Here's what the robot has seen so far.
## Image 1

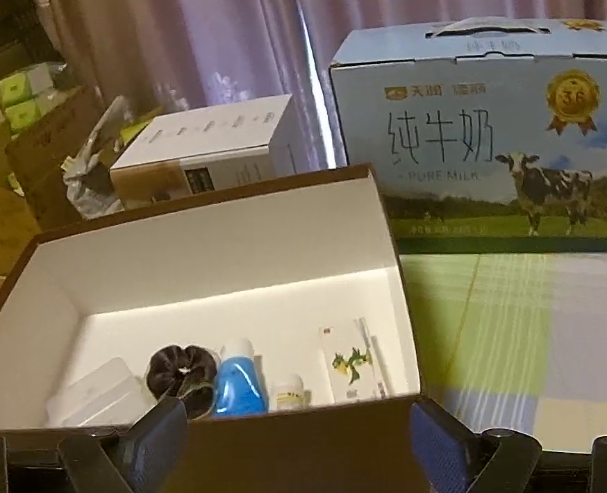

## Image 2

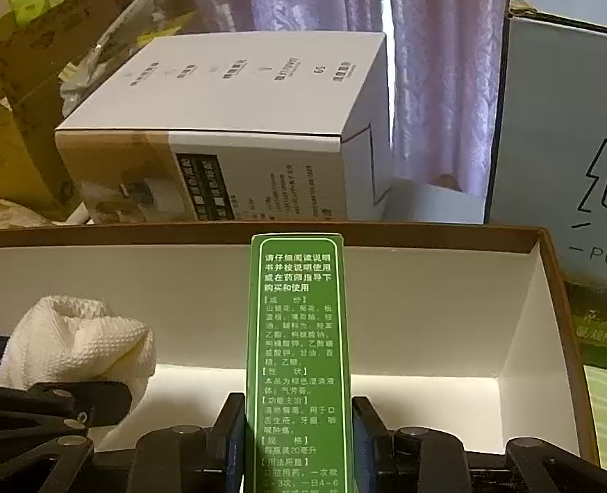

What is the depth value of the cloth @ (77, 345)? It's roughly 0.181 metres from the lens.
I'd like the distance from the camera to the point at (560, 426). Maybe 0.163 metres.
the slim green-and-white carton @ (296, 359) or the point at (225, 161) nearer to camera Looks like the slim green-and-white carton @ (296, 359).
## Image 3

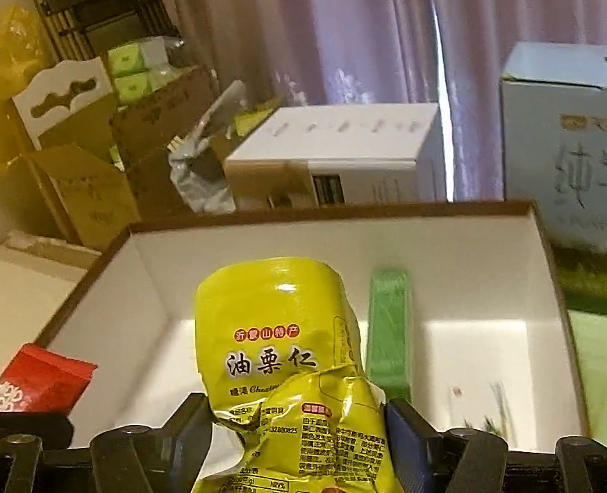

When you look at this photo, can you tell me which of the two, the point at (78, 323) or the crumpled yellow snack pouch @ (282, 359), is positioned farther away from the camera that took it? The more distant is the point at (78, 323).
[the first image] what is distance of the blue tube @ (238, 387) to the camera 0.393 metres or so.
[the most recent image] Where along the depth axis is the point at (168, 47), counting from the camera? I'd estimate 1.313 metres.
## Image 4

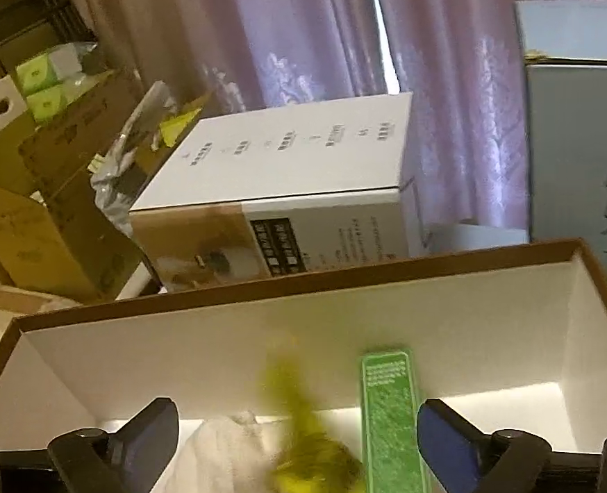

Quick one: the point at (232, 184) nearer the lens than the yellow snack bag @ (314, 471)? no
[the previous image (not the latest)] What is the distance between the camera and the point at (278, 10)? About 1.488 metres.
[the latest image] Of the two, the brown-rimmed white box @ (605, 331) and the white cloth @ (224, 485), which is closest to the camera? The brown-rimmed white box is closer to the camera.
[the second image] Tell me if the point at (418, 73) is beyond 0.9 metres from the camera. yes
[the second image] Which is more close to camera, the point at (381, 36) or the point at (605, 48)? Should be the point at (605, 48).
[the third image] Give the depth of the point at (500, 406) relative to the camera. Looks like 0.315 metres.
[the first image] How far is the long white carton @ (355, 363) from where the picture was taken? 0.381 metres, roughly.
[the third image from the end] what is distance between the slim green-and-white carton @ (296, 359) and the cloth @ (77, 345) About 0.097 metres, straight-line.
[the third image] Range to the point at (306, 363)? 0.130 metres from the camera.
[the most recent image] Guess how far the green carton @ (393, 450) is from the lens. The camera is 0.235 metres from the green carton @ (393, 450).
